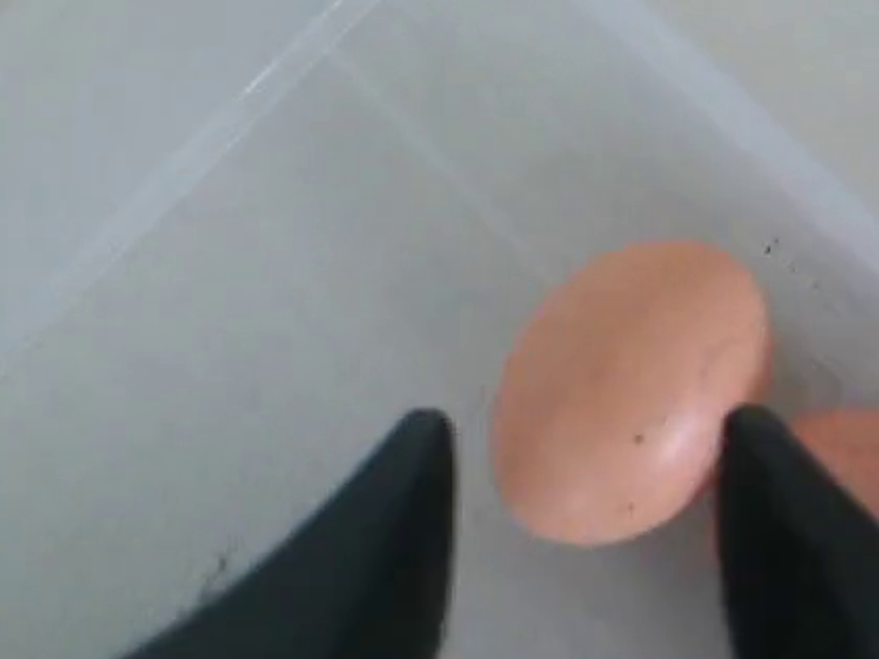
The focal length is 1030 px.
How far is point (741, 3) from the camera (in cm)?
22.6
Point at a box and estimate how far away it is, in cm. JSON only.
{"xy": [266, 166], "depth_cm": 23.2}
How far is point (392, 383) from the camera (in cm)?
21.7
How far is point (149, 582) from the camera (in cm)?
21.6
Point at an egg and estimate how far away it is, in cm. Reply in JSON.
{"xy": [633, 360], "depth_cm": 16.6}
